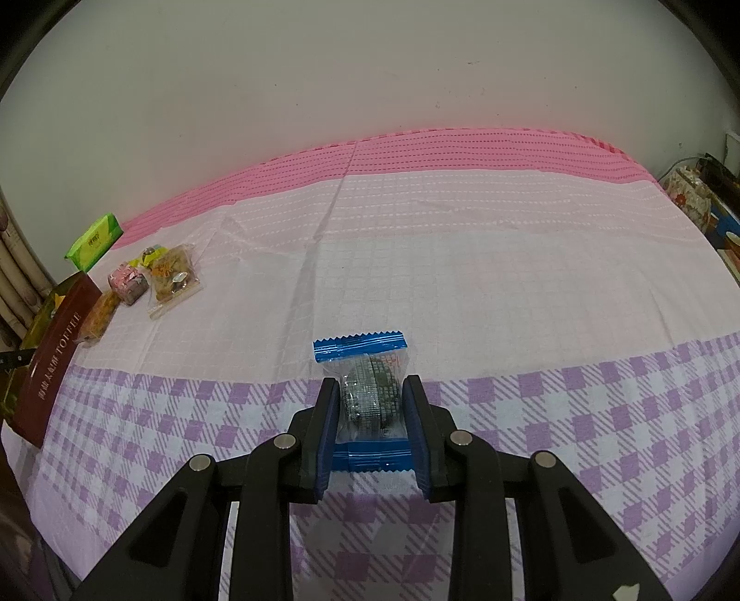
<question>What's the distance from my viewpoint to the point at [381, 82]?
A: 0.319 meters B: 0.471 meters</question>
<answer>A</answer>
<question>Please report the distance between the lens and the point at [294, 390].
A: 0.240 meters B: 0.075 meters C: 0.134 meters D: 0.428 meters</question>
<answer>C</answer>
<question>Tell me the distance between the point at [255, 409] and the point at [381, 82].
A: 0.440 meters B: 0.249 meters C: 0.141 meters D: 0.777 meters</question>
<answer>A</answer>
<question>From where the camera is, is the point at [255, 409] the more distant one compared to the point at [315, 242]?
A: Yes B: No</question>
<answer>B</answer>
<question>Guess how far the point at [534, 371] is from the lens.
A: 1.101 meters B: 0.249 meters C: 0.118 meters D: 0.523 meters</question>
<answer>C</answer>
